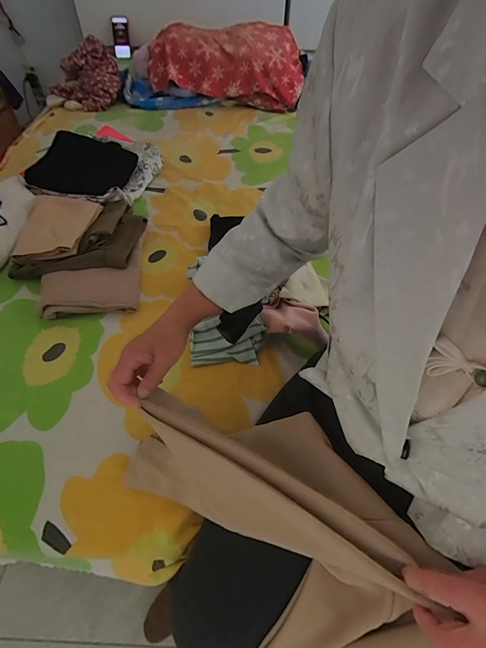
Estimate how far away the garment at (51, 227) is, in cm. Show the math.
Opposite edges: (12, 257), (102, 206)
Physical size ≈ 25.3 cm
Apparent size = √((102 - 12)² + (257 - 206)²) = 103 px
Focal length ≈ 330 px
Depth = focal length · physical size / apparent size = 330 · 25.3 / 103 = 81.1 cm
